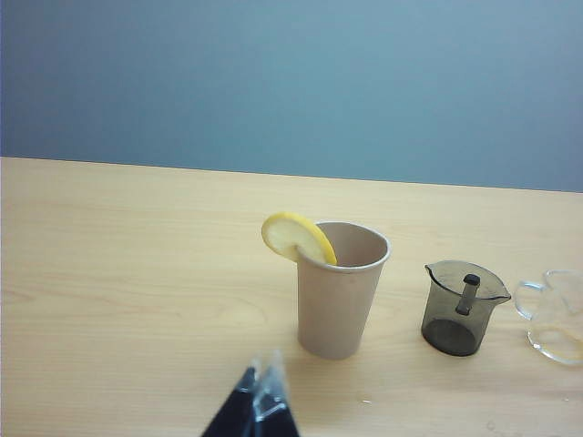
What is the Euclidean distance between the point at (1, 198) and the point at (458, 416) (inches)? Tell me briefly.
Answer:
I get 23.5 inches.
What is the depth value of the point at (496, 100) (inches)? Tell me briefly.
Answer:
About 26.7 inches from the camera.
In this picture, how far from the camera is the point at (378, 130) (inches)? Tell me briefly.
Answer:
Maybe 27.4 inches.
